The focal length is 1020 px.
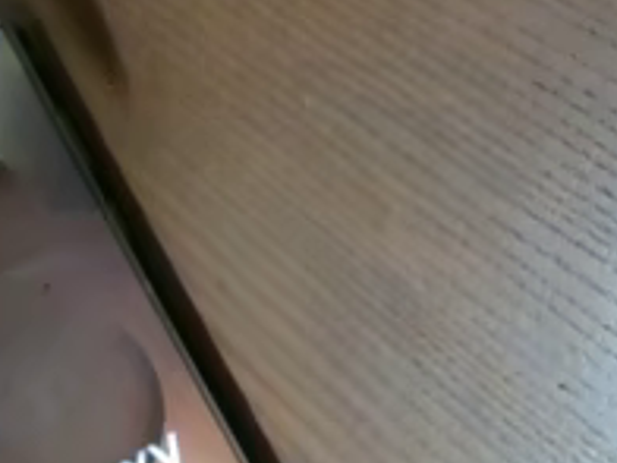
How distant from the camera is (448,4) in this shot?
0.19m

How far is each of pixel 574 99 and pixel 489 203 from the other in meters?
0.03

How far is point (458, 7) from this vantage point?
18.9 cm

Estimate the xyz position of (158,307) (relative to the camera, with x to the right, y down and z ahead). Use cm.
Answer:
(-3.9, 2.0, 29.4)

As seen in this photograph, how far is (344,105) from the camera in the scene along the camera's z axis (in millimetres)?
220

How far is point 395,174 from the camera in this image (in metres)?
0.21

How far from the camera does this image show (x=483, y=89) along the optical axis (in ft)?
0.62

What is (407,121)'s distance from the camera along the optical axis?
0.681 ft

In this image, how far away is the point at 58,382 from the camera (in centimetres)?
31.6

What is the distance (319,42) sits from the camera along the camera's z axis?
220 millimetres

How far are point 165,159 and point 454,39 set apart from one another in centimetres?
10.7

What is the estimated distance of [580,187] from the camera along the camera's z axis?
0.18m

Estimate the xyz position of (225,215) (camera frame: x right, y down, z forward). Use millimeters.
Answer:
(-19, -4, 264)

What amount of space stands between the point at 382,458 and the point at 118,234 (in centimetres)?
10.1

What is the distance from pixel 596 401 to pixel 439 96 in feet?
0.22

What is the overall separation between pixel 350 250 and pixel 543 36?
7.5cm

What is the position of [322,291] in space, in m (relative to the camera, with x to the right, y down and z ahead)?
(0.004, 0.014, 0.244)

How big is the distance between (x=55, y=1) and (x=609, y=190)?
0.583ft
